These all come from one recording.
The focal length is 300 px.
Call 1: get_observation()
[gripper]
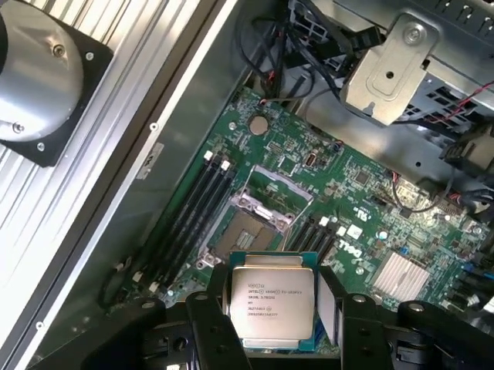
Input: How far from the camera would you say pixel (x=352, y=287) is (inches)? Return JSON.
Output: {"value_in": 12.6}
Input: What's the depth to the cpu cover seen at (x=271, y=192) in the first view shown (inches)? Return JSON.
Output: {"value_in": 12.7}
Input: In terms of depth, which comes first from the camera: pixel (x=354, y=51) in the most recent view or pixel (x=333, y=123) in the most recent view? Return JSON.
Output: {"value": "pixel (x=354, y=51) in the most recent view"}
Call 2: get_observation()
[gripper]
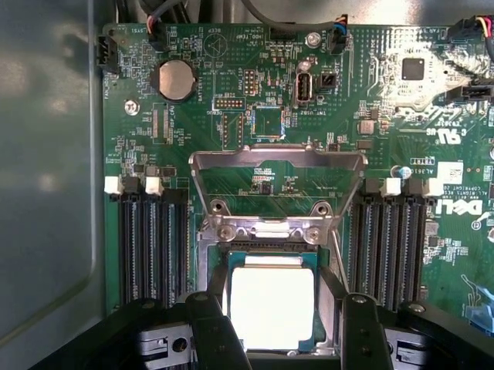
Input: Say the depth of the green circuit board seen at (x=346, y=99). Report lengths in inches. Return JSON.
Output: {"value_in": 6.2}
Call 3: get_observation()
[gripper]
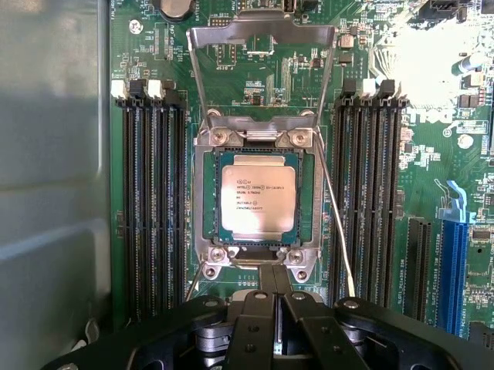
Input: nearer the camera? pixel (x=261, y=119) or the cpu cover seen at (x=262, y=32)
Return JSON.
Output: {"value": "cpu cover seen at (x=262, y=32)"}
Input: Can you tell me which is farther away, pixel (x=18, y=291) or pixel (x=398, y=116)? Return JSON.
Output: {"value": "pixel (x=398, y=116)"}
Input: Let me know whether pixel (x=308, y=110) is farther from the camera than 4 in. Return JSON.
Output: {"value": true}
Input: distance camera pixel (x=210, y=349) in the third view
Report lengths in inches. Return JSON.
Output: {"value_in": 3.8}
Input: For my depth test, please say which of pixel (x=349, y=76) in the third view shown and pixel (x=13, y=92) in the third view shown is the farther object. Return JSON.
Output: {"value": "pixel (x=349, y=76) in the third view shown"}
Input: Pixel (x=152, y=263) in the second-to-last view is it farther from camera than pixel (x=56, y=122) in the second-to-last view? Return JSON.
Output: {"value": true}
